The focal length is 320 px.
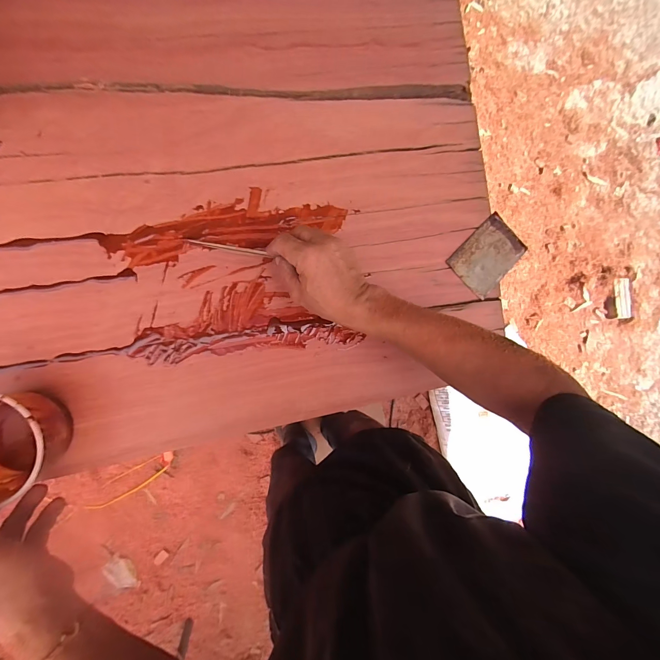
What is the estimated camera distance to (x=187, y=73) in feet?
1.406

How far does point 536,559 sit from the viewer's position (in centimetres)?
21.9

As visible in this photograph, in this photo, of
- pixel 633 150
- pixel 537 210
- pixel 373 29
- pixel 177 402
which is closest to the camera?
pixel 177 402

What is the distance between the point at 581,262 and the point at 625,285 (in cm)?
28.3

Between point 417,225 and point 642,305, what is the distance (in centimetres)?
196.6

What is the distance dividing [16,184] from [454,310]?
0.576m

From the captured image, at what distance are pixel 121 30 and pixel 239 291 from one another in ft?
1.219

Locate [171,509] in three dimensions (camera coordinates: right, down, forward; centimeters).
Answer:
(-62.3, 70.4, 126.9)

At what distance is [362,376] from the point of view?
0.431m

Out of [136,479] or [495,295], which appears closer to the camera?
[495,295]

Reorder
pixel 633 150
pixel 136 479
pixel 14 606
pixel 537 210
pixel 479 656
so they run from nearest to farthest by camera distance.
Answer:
pixel 479 656
pixel 14 606
pixel 136 479
pixel 537 210
pixel 633 150

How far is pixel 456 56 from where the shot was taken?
19.02 inches

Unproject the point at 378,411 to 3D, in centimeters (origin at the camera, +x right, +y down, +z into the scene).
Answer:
(20.3, 33.8, 134.0)

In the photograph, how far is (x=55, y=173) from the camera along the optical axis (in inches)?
15.44

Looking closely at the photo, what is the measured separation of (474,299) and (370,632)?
0.397 meters

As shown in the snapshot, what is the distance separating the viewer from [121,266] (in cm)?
39.7

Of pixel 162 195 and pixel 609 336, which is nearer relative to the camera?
pixel 162 195

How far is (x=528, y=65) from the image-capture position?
1784mm

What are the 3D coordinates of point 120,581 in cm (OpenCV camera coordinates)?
(-77.9, 93.3, 119.9)

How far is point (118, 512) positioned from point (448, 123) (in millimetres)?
1595

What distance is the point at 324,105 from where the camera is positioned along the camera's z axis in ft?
1.472

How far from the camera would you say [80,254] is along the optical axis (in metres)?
0.388

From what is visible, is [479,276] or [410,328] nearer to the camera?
[410,328]
